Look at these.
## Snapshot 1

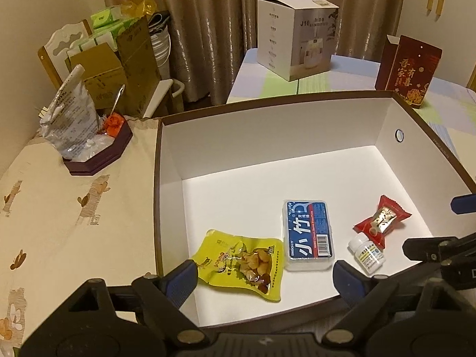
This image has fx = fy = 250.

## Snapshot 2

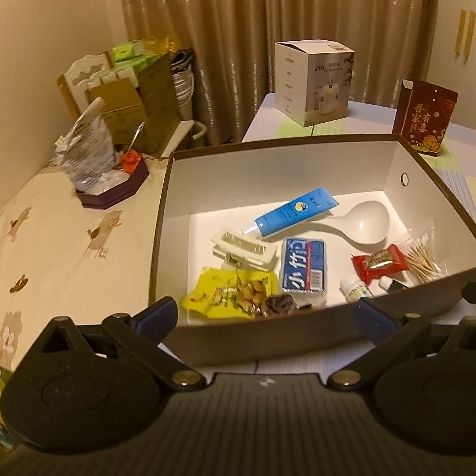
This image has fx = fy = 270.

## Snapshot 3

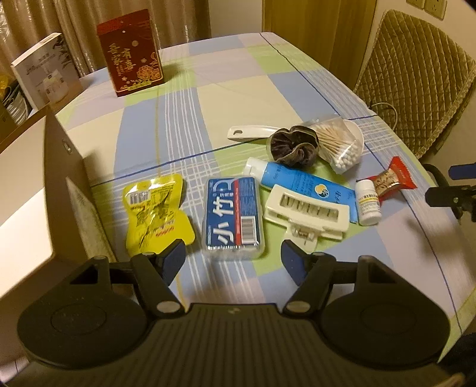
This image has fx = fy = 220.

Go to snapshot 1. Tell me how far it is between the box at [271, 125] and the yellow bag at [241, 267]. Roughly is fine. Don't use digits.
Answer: Nineteen centimetres
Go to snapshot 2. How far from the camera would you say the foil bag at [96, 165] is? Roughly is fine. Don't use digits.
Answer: Eighty-eight centimetres
